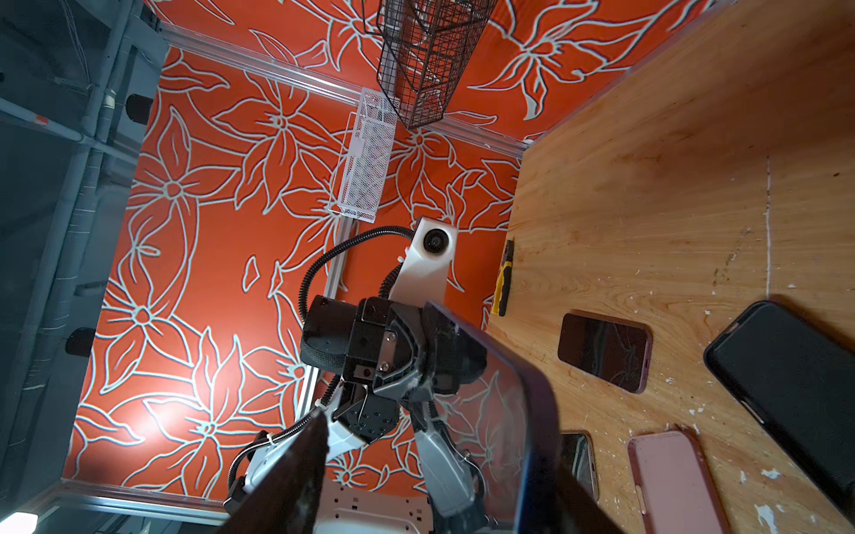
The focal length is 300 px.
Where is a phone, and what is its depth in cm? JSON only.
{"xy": [604, 345], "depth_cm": 39.5}
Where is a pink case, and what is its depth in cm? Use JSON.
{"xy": [675, 490], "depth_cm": 28.2}
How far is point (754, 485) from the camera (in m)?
0.234
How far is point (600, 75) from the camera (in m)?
0.534
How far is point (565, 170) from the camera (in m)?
0.594
